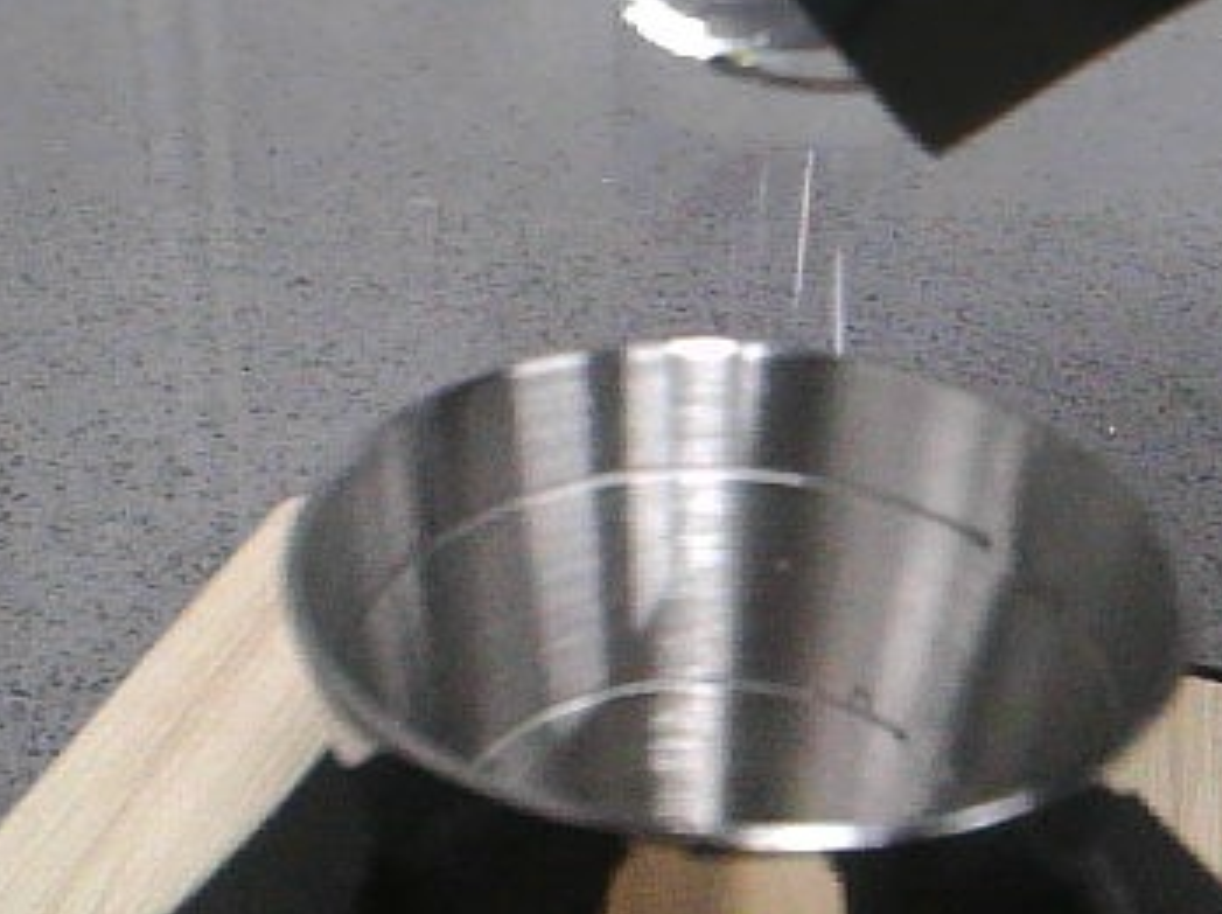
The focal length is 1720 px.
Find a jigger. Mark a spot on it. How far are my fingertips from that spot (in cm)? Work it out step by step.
Where the fingertips would meet: pixel (710, 805), depth ~ 11.6 cm
Jigger: pixel (709, 639), depth ~ 11.3 cm
Forward = object depth - fingertip depth = 11.3 - 11.6 = -0.3 cm
Right of the fingertips ~ 0.0 cm
Down from the fingertips ~ -1.2 cm
Straight-line distance = sqrt(forward**2 + right**2 + down**2) = sqrt((-0.3)**2 + 0.0**2 + (-1.2)**2) = 1.2 cm
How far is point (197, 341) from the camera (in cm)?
44.1
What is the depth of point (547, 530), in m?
0.109
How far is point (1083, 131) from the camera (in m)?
0.624
